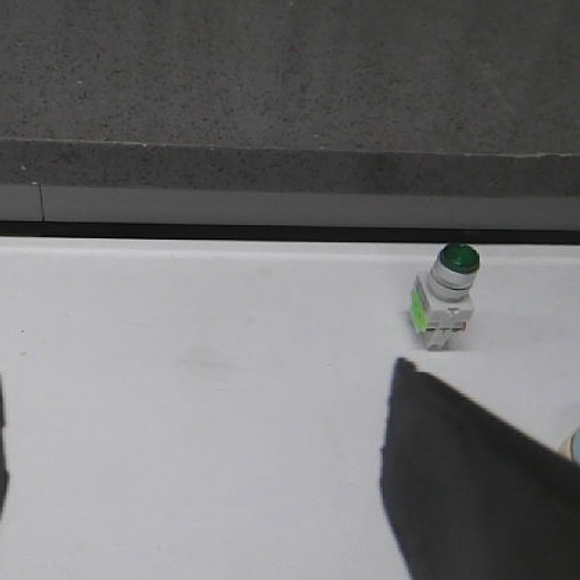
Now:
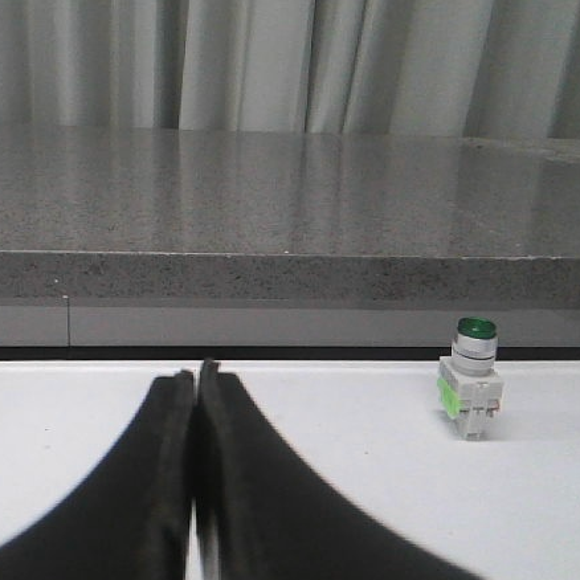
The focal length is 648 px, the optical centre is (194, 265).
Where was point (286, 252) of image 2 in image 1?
[275, 142]
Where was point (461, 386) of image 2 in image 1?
[432, 310]
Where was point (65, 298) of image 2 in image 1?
[34, 184]
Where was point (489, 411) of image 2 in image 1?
[454, 330]
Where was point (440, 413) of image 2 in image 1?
[409, 317]
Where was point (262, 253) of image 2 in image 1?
[249, 144]
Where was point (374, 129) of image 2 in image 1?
out of view
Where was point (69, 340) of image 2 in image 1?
[42, 217]
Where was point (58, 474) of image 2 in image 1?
[35, 388]
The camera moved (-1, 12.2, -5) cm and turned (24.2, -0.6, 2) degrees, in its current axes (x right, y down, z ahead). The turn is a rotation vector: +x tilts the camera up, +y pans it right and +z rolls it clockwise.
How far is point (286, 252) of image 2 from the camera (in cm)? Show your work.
Same point in image 1: (275, 142)
Lens distortion: small
Without the rotation = (275, 142) rotated by (-24.2, 0.6, -2) degrees = (283, 417)
Parallax in y = 417 - 252 = 165 px
Pixels from centre = 417 - 265 = 152 px
Depth = (focal length * move down - pixels from centre * move ahead) / parallax = (648 * 12.2 - 152 * (-5)) / 165 = (7905.6 - (-760)) / 165 = 8665.6 / 165 = 52.5 cm
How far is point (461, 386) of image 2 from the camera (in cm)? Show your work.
Same point in image 1: (432, 310)
Lens distortion: small
Without the rotation = (432, 310) rotated by (-24.2, 0.6, -2) degrees = (478, 603)
Parallax in y = 603 - 386 = 217 px
Pixels from centre = 603 - 265 = 338 px
Depth = (focal length * move down - pixels from centre * move ahead) / parallax = (648 * 12.2 - 338 * (-5)) / 217 = (7905.6 - (-1690)) / 217 = 9595.6 / 217 = 44.2 cm
